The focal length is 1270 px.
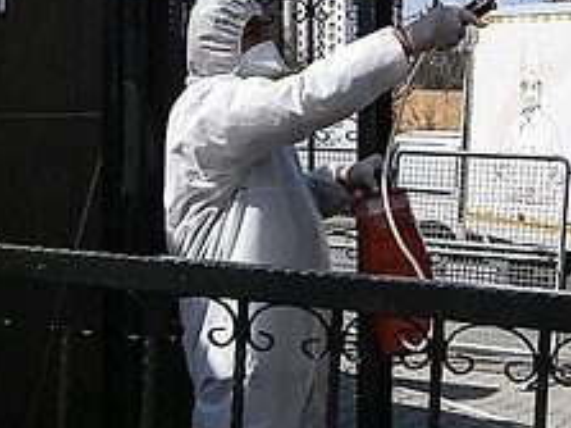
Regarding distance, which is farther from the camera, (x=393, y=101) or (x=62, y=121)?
(x=62, y=121)

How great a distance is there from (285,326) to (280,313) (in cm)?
4

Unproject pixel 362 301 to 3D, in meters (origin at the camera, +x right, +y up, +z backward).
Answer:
(0.12, -0.14, -2.04)

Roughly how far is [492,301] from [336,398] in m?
0.36

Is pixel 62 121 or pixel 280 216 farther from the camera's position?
pixel 62 121

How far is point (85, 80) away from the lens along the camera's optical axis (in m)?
4.95

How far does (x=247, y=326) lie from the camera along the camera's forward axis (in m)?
2.15

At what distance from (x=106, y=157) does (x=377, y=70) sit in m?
1.72

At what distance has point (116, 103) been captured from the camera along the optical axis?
14.8ft

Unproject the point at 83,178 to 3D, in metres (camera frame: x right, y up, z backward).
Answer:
(-0.80, 0.14, -4.96)

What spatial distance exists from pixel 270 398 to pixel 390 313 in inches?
57.5

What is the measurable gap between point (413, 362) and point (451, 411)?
4470 millimetres

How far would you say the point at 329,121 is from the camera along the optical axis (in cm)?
322

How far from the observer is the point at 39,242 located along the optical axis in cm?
508

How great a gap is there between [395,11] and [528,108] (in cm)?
746

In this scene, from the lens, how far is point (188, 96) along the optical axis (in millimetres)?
3588

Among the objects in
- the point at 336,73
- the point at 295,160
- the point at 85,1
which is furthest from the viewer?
the point at 85,1

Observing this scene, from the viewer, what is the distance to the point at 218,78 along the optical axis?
3545 millimetres

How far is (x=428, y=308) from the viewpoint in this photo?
78.5 inches

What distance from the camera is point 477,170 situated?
36.9 ft

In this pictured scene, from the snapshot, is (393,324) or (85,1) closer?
(393,324)

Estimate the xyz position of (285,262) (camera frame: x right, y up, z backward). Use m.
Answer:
(0.00, -0.14, -3.59)

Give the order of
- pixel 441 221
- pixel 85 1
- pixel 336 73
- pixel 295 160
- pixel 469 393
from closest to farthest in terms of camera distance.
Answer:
pixel 336 73 < pixel 295 160 < pixel 85 1 < pixel 469 393 < pixel 441 221
